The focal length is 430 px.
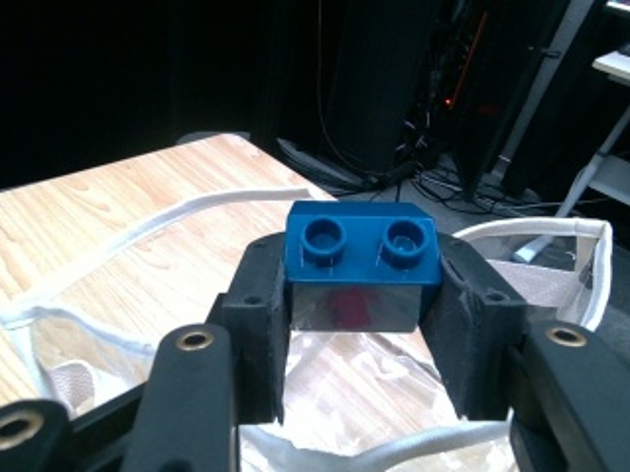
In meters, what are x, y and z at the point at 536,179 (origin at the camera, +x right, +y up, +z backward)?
(1.043, 0.264, -1.993)

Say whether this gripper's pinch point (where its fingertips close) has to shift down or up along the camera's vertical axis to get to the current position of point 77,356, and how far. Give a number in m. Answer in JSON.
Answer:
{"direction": "down", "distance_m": 0.053}

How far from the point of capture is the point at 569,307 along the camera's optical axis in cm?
25.7

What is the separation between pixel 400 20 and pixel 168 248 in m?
1.239

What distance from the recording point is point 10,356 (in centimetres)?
32.8

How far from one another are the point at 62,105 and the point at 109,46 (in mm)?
215

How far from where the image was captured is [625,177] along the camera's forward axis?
1625 mm

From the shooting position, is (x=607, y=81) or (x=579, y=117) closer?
(x=607, y=81)

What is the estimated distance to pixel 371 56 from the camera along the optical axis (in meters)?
1.464

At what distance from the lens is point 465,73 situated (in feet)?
6.266

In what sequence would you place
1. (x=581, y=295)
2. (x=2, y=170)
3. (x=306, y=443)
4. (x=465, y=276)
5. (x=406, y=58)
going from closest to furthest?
(x=465, y=276) → (x=581, y=295) → (x=306, y=443) → (x=2, y=170) → (x=406, y=58)

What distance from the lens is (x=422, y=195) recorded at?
6.240 ft

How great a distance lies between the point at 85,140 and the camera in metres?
1.323

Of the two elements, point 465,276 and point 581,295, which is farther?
point 581,295

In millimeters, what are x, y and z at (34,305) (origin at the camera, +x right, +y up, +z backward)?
(-130, -32, -198)

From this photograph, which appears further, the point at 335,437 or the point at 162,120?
the point at 162,120

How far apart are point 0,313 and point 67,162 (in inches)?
51.53

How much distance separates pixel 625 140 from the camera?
5.453 ft

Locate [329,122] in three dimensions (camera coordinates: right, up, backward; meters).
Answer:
(0.059, 0.441, -1.669)

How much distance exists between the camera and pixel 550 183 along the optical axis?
6.384ft

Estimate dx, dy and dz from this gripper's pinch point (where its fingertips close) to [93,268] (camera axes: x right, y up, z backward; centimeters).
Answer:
(-13.8, -1.2, -13.6)

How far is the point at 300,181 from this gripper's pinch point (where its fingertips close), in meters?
0.491

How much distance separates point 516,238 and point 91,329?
0.229 m

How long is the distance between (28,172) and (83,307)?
1.112 metres

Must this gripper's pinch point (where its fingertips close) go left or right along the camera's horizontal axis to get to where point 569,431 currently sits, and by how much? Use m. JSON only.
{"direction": "right", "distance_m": 0.022}

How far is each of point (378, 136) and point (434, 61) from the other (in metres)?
0.526

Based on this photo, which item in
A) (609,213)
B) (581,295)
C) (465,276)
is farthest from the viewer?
(609,213)
